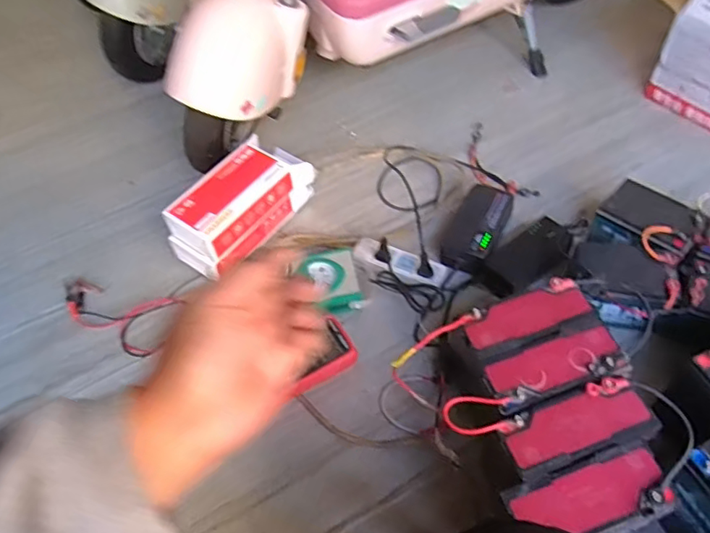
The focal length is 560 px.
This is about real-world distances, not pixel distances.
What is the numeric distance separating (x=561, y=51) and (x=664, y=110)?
0.871 ft

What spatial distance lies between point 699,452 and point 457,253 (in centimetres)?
47.1

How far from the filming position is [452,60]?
53.15 inches

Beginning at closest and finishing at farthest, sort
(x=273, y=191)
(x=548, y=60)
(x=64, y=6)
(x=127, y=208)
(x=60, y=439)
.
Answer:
(x=60, y=439) < (x=273, y=191) < (x=127, y=208) < (x=548, y=60) < (x=64, y=6)

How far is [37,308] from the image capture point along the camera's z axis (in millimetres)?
1009

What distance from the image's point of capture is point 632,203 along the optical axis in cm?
93.1

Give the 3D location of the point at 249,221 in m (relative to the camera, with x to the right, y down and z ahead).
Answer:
(-0.187, -0.080, 0.994)

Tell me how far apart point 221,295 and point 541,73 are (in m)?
1.224

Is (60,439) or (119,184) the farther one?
(119,184)

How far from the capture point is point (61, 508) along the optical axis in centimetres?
25.1

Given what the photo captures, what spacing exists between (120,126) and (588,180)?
104.2cm

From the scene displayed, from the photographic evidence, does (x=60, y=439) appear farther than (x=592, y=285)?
No

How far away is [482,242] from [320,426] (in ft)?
1.353

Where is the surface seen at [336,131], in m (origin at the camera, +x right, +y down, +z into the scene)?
(-0.042, -0.302, 1.251)

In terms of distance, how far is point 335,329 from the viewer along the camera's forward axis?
87.9 cm

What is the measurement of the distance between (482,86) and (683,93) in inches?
16.94

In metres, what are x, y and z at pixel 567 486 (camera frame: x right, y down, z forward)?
(0.231, 0.240, 0.608)

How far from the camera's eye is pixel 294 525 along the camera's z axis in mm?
765

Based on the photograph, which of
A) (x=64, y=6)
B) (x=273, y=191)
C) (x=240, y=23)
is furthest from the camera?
(x=64, y=6)

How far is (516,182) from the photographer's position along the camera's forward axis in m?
1.111

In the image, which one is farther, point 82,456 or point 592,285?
point 592,285

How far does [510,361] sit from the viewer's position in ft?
2.323

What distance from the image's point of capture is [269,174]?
3.263 feet
